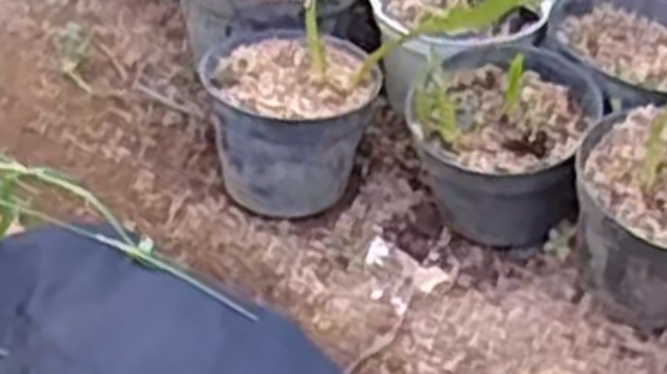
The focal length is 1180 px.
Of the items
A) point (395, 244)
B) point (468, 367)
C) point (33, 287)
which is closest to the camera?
point (33, 287)

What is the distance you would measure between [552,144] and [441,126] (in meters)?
0.082

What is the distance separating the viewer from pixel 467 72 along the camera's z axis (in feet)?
2.973

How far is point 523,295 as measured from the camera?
84.5 cm

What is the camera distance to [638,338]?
2.669 feet

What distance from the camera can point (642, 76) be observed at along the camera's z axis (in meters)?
0.939

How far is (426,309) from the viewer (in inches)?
32.92

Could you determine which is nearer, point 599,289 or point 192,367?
point 192,367

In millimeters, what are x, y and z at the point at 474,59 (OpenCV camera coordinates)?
(108, -99, 907)

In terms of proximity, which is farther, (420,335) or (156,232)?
(156,232)

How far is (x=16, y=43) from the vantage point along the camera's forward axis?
1118 mm

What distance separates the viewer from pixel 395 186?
930 millimetres

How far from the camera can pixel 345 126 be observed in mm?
856

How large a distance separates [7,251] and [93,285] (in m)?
0.071

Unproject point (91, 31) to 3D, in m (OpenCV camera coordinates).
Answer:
(-0.237, -0.152, 1.140)

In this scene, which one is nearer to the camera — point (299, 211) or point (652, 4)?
point (299, 211)

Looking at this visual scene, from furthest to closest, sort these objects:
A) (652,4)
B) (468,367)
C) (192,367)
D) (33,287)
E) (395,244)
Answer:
(652,4) > (395,244) > (468,367) > (33,287) > (192,367)

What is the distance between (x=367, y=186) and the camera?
0.927 metres

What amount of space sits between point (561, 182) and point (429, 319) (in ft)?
0.432

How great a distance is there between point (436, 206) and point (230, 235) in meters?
0.160

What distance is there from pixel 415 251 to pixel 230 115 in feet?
0.567

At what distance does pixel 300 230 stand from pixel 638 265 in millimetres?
258

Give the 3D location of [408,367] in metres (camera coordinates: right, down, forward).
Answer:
(0.050, 0.120, 0.791)
